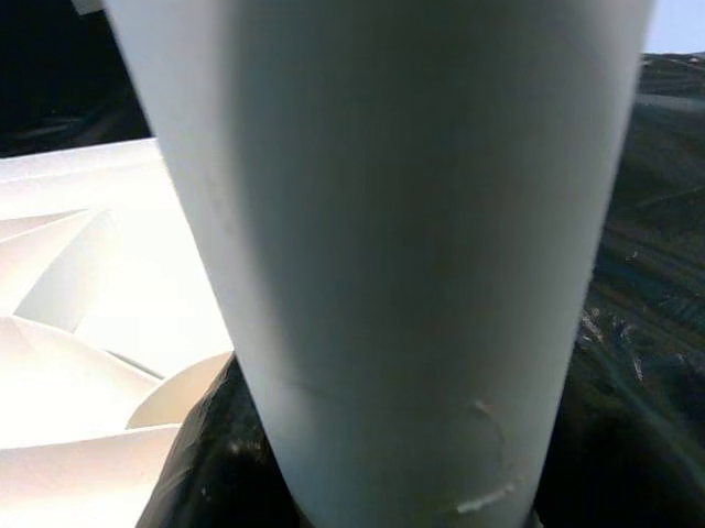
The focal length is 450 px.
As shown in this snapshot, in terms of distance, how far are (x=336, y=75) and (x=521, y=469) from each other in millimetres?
52

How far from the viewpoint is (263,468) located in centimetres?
5.9

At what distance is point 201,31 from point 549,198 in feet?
0.127

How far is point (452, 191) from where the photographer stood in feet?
0.141

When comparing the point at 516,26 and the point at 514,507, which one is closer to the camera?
the point at 516,26

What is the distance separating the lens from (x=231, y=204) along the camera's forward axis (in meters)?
0.050

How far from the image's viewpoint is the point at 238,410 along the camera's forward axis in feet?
0.199

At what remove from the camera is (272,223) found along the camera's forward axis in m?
0.048

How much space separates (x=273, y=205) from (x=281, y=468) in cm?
3.7

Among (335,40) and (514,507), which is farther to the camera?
(514,507)

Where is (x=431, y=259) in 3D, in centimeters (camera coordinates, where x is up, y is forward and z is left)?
(0.0, 4.6, -0.8)

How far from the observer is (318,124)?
1.62 inches

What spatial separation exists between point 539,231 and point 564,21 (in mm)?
20

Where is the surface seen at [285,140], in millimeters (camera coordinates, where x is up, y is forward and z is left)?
(12, 43, 6)

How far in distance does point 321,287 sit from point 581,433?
0.131 feet

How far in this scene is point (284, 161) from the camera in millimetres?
44

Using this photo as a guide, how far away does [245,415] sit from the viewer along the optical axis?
0.198 feet

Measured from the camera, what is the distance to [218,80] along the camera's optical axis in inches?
1.72

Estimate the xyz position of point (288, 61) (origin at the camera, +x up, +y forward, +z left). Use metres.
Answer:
(0.018, 0.040, 0.006)
